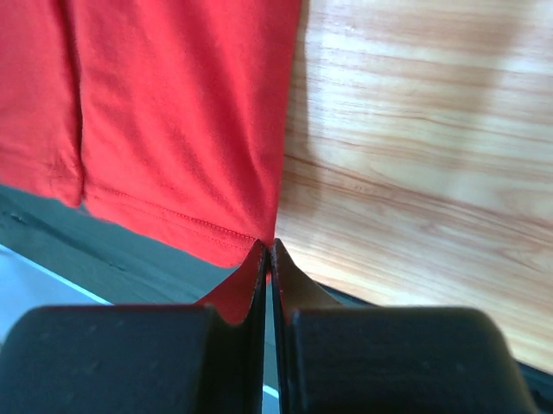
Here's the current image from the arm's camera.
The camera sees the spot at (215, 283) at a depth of 8 inches.
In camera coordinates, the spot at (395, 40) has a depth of 4 inches.
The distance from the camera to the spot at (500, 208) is 5 inches.
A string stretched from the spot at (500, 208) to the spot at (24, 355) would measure 5 inches.
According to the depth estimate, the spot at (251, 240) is 6 inches from the camera.
